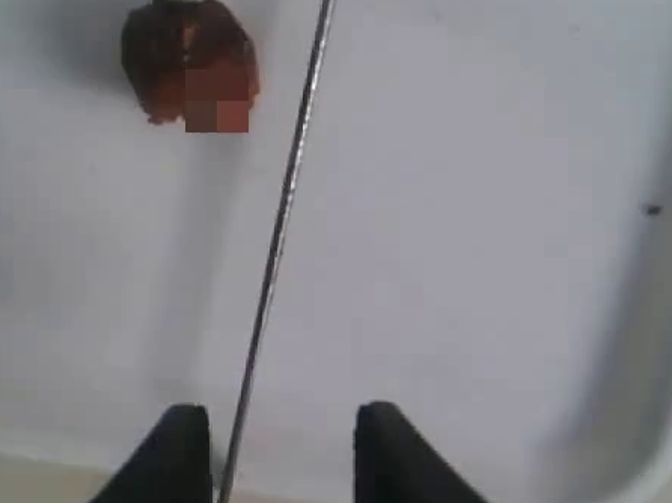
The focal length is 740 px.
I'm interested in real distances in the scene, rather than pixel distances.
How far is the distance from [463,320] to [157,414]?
0.07 metres

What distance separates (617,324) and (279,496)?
0.278ft

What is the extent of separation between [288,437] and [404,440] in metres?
0.07

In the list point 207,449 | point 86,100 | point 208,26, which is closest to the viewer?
point 207,449

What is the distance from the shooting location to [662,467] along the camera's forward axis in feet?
0.56

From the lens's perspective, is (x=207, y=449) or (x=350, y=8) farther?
(x=350, y=8)

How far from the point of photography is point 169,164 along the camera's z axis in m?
0.15

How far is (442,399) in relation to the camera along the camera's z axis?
172 millimetres

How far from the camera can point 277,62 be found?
0.15m

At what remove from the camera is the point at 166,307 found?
161 millimetres

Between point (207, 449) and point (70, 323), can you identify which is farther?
point (70, 323)

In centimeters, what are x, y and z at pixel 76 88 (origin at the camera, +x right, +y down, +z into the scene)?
(-5.3, -3.4, 14.9)

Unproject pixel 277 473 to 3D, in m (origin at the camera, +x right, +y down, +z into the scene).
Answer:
(-0.013, 0.050, 0.168)

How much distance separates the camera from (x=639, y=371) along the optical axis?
17.3 cm

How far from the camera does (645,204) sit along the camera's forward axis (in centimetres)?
16.6

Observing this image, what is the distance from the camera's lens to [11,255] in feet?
0.51

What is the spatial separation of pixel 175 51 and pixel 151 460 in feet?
0.23

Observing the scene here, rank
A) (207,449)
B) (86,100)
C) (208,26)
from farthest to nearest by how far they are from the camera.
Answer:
(86,100) > (208,26) > (207,449)

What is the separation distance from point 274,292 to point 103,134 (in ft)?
0.16

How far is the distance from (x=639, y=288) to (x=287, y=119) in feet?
0.28

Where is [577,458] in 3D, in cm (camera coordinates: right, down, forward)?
(5.5, 4.7, 17.6)

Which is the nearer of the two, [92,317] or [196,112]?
[196,112]

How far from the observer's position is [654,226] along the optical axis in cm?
16.7
